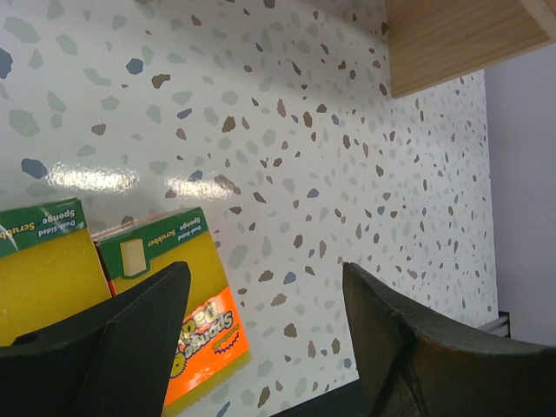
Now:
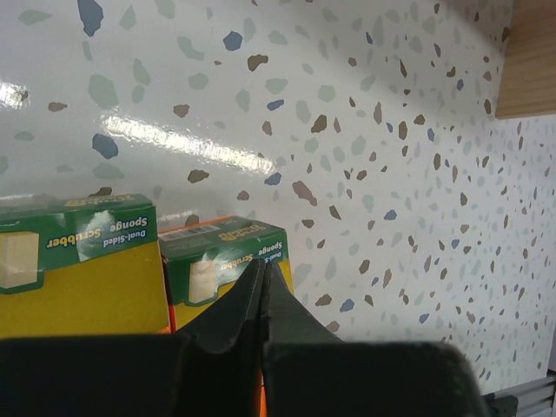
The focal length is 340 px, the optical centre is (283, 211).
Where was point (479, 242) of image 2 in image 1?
[404, 206]
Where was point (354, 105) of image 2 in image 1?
[257, 104]
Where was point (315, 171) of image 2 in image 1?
[233, 164]
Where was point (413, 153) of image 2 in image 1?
[322, 137]
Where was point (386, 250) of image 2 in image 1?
[315, 224]
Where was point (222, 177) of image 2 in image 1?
[148, 181]
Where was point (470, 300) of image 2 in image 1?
[408, 258]
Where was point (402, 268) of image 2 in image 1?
[335, 238]
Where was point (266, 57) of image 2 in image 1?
[168, 75]
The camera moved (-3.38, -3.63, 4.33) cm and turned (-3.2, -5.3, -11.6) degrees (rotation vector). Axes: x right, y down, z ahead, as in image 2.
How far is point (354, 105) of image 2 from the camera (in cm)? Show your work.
Match in image 1: (257, 104)
Lens distortion: small
Without the rotation = (257, 104) rotated by (3.2, 5.3, 11.6) degrees = (313, 83)
Parallax in x = 313 - 354 = -41 px
Pixels from centre = 313 - 283 = 30 px
Depth = (focal length * move right - pixels from centre * move ahead) / parallax = (340 * (-3.38) - 30 * 4.33) / (-41) = (-1149.2 - 129.9) / (-41) = -1279.1 / (-41) = 31.2 cm
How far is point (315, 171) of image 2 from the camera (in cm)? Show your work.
Match in image 1: (233, 164)
Lens distortion: small
Without the rotation = (233, 164) rotated by (3.2, 5.3, 11.6) degrees = (277, 139)
Parallax in x = 277 - 315 = -38 px
Pixels from centre = 277 - 283 = -6 px
Depth = (focal length * move right - pixels from centre * move ahead) / parallax = (340 * (-3.38) - (-6) * 4.33) / (-38) = (-1149.2 - (-25.98)) / (-38) = -1123.22 / (-38) = 29.6 cm
